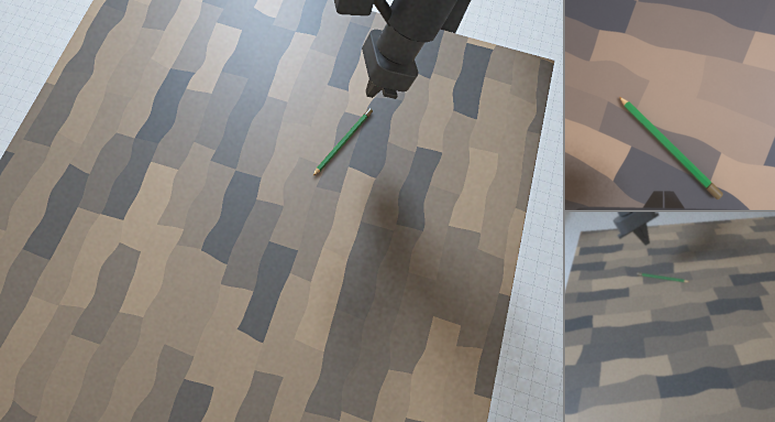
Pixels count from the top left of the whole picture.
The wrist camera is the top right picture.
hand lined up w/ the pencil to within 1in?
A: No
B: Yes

B

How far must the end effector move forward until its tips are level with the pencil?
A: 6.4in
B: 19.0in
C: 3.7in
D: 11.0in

C

